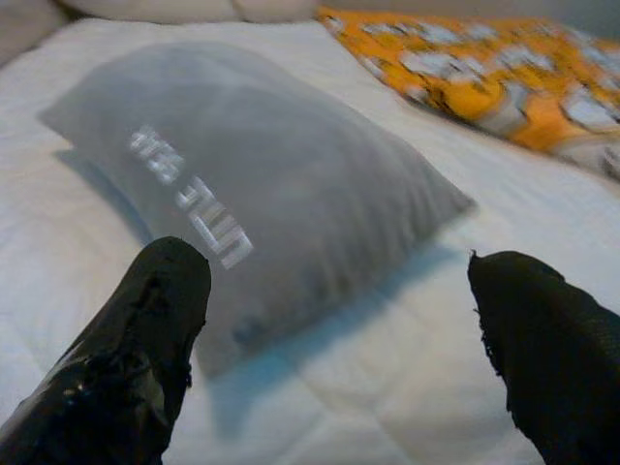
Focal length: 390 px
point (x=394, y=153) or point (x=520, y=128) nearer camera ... Point (x=394, y=153)
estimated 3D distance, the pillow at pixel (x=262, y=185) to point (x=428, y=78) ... 63.2 cm
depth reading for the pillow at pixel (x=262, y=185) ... 27.1 cm
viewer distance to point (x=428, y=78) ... 77.7 cm
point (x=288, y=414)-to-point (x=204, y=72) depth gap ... 5.2 cm
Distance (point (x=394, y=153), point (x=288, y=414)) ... 21.3 cm
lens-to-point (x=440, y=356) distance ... 31.9 cm
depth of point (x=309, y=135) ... 29.5 cm
